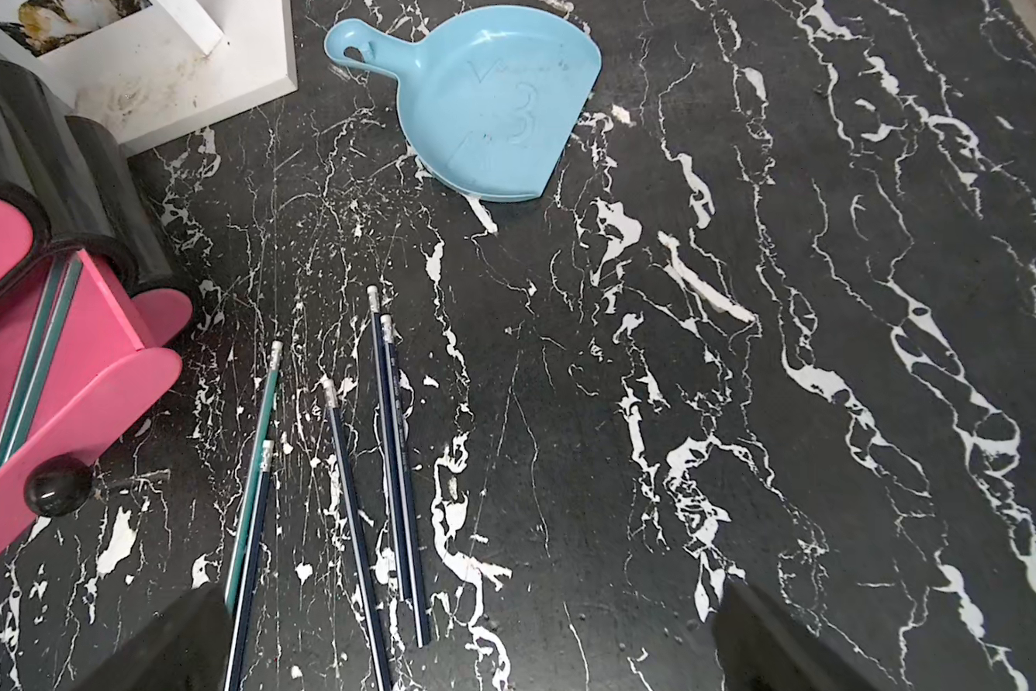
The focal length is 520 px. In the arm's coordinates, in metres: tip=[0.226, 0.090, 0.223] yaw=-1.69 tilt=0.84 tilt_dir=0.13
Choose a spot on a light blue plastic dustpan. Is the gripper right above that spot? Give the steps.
Light blue plastic dustpan: at (498, 78)
Where the gripper would land: (577, 551)
Error right in the picture ≈ -0.041 m
Error up in the picture ≈ 0.307 m
Picture right, in the arm's axes = (cos(yaw), sin(yaw)) = (cos(-1.69), sin(-1.69)) = (-0.119, -0.993)
Picture up, in the arm's axes = (-sin(yaw), cos(yaw)) = (0.993, -0.119)
Move = error right × picture right + error up × picture up = -0.041 × (-0.119, -0.993) + 0.307 × (0.993, -0.119) = (0.310, 0.004) m
New position = tip + move = (0.226, 0.090) + (0.310, 0.004) = (0.536, 0.094) m
Distance to move = √(0.310² + 0.004²) = 0.310 m
Lined up (within 0.02 m)? 0.310 ≥ 0.02, so no
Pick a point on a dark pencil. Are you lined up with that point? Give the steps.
Dark pencil: at (333, 408)
Where the gripper would land: (577, 551)
Error right in the picture ≈ -0.155 m
Error up in the picture ≈ 0.079 m
Picture right, in the arm's axes = (cos(yaw), sin(yaw)) = (cos(-1.69), sin(-1.69)) = (-0.119, -0.993)
Picture up, in the arm's axes = (-sin(yaw), cos(yaw)) = (0.993, -0.119)
Move = error right × picture right + error up × picture up = -0.155 × (-0.119, -0.993) + 0.079 × (0.993, -0.119) = (0.097, 0.145) m
New position = tip + move = (0.226, 0.090) + (0.097, 0.145) = (0.323, 0.235) m
Distance to move = √(0.097² + 0.145²) = 0.174 m
Lined up (within 0.02 m)? 0.174 ≥ 0.02, so no
